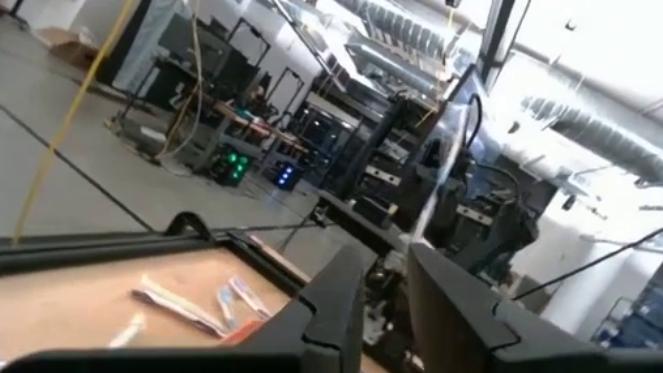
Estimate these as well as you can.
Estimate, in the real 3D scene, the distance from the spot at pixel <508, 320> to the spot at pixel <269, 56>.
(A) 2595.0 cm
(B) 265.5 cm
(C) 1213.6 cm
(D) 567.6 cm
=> (D)
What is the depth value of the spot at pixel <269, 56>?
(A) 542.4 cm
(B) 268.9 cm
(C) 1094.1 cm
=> (A)
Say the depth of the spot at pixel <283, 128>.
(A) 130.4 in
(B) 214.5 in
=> (B)
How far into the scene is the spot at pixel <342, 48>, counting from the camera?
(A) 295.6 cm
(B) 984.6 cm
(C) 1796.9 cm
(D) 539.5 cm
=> (D)
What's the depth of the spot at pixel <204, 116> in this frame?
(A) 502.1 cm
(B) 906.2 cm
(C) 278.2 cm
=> (A)
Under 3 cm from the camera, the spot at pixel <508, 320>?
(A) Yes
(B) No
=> (B)
